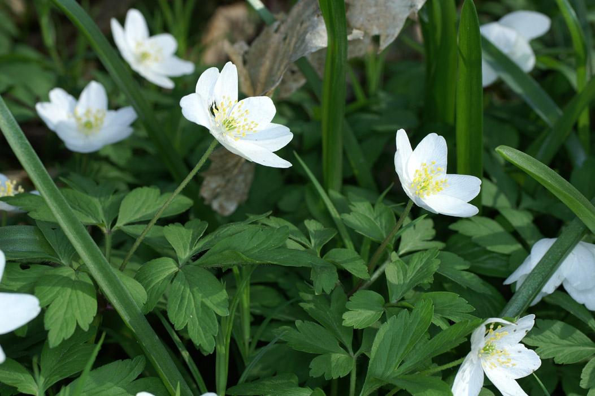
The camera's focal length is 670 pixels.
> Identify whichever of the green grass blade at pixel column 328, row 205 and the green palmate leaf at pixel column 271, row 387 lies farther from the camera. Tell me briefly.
Looks like the green grass blade.
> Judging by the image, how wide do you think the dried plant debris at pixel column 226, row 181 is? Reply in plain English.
The dried plant debris at pixel column 226, row 181: about 2.3 cm.
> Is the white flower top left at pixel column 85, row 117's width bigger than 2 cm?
yes
